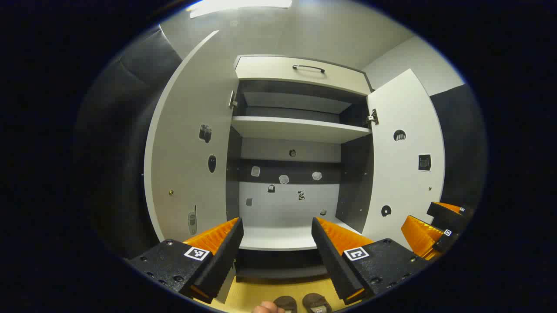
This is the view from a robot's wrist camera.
- So how far away from us is the spot at pixel 294,120 in this picture? Give it in inches. No need to be exact.
= 16
- So how far away from us is the cabinet located at 300,131 in this picture? Give it in inches. No need to be exact.
= 19
- So how far away from us is the spot at pixel 273,80 in this picture? Give it in inches. No need to be exact.
= 15
